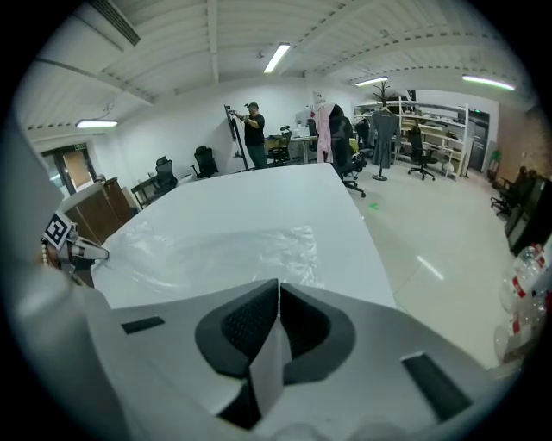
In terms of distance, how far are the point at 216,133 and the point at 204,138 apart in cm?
33.2

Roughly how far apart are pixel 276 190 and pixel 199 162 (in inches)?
145.04

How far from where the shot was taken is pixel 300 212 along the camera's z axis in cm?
21.8

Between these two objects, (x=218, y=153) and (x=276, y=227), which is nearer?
(x=276, y=227)

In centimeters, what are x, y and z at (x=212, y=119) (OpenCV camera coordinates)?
(-171.7, -262.9, 269.7)

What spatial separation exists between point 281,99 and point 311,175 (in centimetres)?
413.3

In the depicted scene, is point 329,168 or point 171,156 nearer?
point 329,168

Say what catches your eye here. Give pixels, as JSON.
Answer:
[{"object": "bag", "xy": [225, 251]}]

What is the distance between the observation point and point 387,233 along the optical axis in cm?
98.6

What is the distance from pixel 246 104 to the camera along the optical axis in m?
2.10

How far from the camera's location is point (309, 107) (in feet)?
9.41

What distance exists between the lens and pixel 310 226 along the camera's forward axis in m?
0.18

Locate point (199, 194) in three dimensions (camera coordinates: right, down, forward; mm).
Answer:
(-283, -90, 423)

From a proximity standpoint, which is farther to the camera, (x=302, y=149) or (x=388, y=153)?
(x=302, y=149)

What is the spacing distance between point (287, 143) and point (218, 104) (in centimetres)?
214.1

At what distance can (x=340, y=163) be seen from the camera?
4.452ft

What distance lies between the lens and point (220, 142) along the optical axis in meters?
3.07

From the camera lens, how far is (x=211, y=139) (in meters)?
2.96
